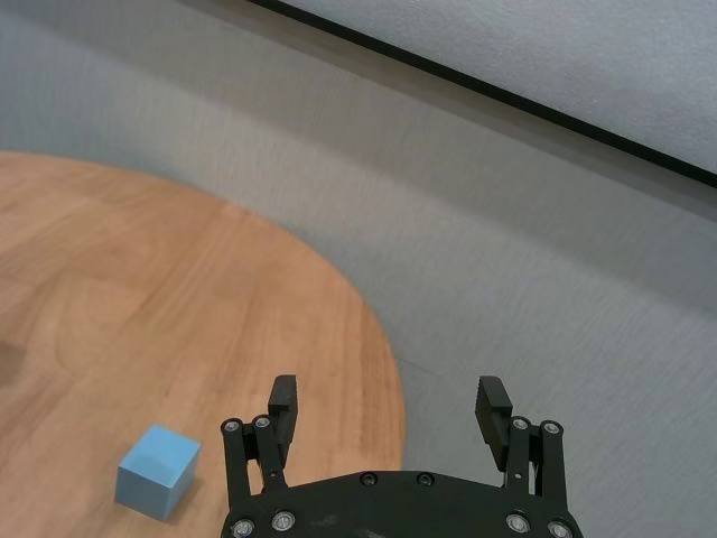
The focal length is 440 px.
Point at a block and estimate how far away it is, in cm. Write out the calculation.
Pixel: (155, 473)
Opposite edges: (124, 457), (189, 486)
Size in pixels = sqrt((189 - 124)**2 + (486 - 457)**2) = 71 px
Actual size ~ 3.9 cm
Distance from the camera = focal length * actual size / size in pixels = 440 * 3.9 / 71 = 24.2 cm
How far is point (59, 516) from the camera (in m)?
0.220
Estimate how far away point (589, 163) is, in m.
0.463
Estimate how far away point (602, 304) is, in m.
0.518
